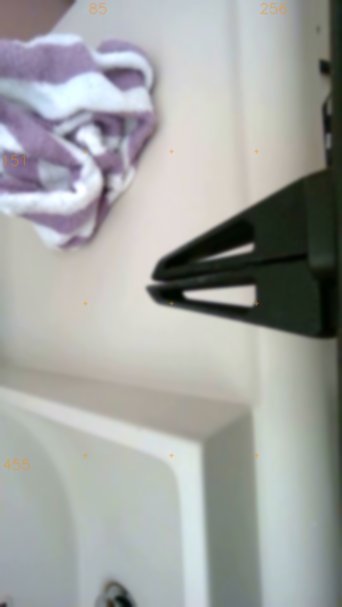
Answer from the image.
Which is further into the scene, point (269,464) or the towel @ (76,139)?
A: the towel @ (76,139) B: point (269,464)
A
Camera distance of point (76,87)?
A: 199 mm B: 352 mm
A
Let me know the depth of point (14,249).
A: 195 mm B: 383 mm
B
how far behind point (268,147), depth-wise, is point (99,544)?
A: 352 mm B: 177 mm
B
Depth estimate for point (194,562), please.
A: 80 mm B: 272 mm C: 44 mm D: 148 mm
D
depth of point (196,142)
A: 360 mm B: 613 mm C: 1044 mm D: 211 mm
D
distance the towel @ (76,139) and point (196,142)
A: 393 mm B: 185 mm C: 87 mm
C
